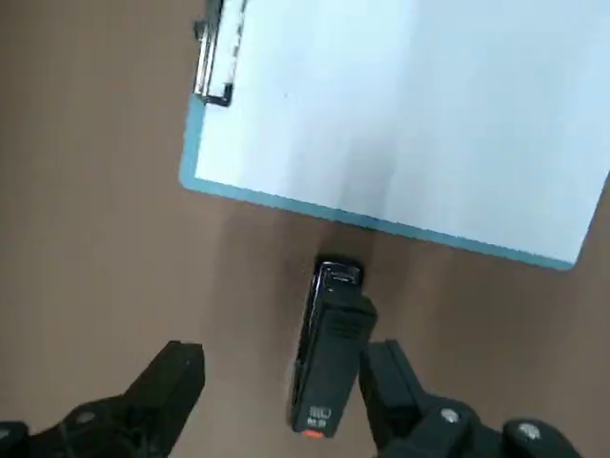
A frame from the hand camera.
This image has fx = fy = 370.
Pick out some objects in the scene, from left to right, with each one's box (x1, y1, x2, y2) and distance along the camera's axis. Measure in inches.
blue clipboard: [179, 0, 610, 270]; 10.6 in
white paper sheet: [195, 0, 610, 263]; 10.4 in
black stapler: [290, 257, 376, 438]; 8.0 in

